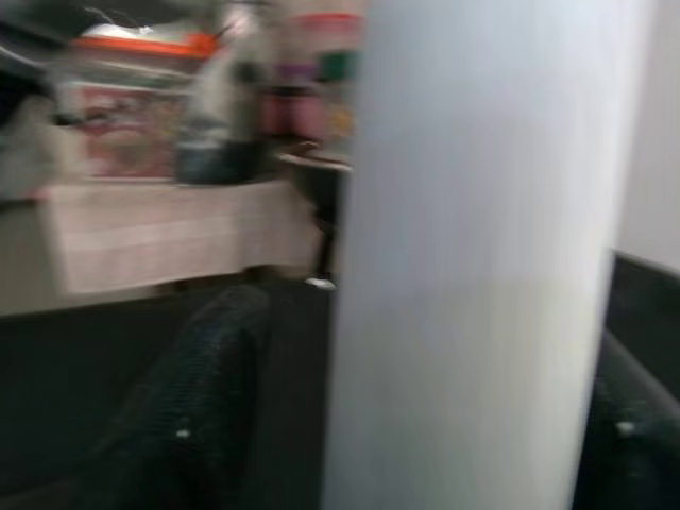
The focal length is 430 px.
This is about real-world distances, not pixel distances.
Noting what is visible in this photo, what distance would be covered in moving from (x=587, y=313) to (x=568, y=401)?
0.01 meters

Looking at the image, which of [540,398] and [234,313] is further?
[234,313]

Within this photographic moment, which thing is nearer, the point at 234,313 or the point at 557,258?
the point at 557,258

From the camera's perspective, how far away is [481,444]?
5.6 cm

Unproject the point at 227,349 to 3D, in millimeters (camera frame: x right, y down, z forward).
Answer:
(-18, 16, 70)

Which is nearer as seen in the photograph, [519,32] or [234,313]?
[519,32]

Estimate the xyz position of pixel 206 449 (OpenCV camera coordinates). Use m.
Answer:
(-0.019, 0.028, 0.060)

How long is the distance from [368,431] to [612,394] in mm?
34

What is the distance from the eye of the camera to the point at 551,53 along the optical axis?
0.05 m

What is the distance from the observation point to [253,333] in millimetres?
78

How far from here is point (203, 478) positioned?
0.195ft

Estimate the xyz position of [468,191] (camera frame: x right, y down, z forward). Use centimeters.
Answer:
(1.6, -0.7, 5.5)

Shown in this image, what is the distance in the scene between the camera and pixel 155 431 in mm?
56

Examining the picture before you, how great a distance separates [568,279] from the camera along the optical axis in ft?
0.18

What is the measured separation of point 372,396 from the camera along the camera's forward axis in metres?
0.06

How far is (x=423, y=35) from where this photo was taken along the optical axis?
5.4 centimetres

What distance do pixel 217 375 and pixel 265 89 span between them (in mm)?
901

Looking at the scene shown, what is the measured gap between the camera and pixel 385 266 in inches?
2.30
